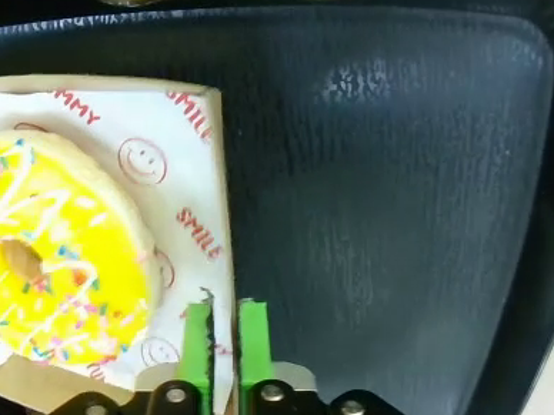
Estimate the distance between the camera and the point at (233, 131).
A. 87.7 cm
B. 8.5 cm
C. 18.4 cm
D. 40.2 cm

C.

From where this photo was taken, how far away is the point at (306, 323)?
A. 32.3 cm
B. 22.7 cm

B.

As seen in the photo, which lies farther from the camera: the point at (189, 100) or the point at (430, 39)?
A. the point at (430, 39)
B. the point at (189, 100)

A.

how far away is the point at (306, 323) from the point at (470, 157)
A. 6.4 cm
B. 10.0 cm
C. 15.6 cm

B.

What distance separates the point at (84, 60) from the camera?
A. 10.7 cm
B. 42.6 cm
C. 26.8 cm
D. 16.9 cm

D.

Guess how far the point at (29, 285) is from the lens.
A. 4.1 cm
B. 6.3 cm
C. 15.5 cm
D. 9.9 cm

C.

